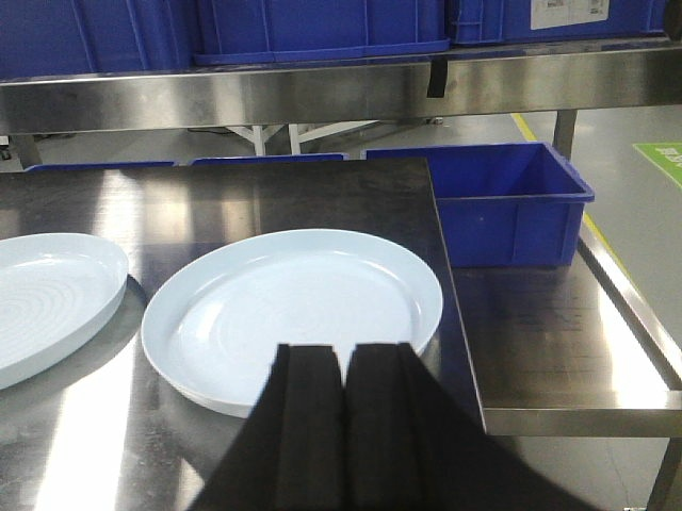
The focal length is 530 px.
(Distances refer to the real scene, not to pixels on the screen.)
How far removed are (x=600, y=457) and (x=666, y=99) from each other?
79.6 centimetres

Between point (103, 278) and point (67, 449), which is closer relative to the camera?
point (67, 449)

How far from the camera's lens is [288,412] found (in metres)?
0.090

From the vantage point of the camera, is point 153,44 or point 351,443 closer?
point 351,443

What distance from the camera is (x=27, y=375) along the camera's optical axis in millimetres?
311

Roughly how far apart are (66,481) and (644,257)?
6.094ft

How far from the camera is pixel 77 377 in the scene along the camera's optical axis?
1.020 ft

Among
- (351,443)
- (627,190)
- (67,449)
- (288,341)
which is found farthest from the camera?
(627,190)

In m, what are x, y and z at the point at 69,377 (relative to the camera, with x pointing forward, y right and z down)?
(0.312, -0.160, 0.083)

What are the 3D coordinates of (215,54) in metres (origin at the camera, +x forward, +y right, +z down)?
(0.744, -0.177, -0.257)

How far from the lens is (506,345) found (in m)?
0.870

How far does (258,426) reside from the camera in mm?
89

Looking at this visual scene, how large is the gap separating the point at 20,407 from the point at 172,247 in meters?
0.180

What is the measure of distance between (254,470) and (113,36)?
2.229 feet

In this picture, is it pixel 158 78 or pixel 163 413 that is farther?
pixel 158 78

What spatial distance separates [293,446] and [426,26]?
2.386 ft

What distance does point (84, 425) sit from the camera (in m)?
0.278

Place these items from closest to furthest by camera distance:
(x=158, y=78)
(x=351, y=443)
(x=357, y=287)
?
(x=351, y=443) → (x=357, y=287) → (x=158, y=78)

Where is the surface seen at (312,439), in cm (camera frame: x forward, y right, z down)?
(8.4, -0.5, 3.2)

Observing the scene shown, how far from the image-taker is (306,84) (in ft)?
1.894

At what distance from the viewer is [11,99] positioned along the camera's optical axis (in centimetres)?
60.7

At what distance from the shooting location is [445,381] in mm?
289

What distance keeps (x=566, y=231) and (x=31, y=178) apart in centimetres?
81.5
